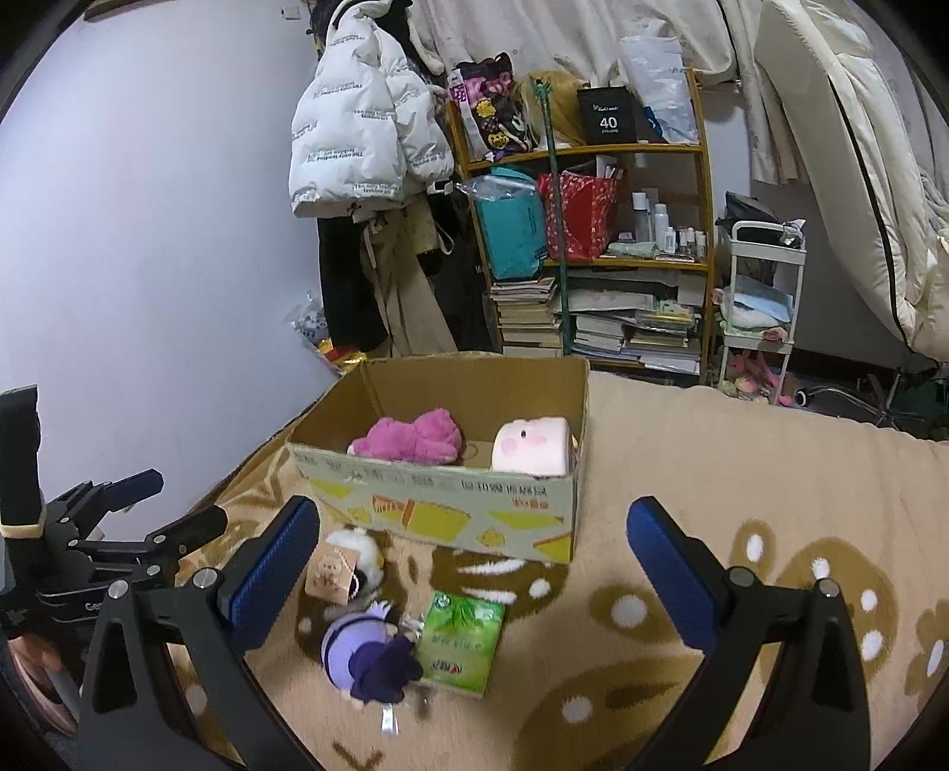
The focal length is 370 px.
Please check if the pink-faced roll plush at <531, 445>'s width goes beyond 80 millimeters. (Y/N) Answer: N
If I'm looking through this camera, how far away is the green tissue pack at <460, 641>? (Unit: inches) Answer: Looks like 8.2 inches.
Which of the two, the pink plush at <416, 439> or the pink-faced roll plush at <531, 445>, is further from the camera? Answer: The pink plush is further.
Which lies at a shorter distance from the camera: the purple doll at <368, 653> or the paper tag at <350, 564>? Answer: The nearer one is the purple doll.
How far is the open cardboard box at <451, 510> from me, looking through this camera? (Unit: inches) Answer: Close to 10.4 inches.
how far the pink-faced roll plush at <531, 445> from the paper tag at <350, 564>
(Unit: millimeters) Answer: Just about 178 millimeters.
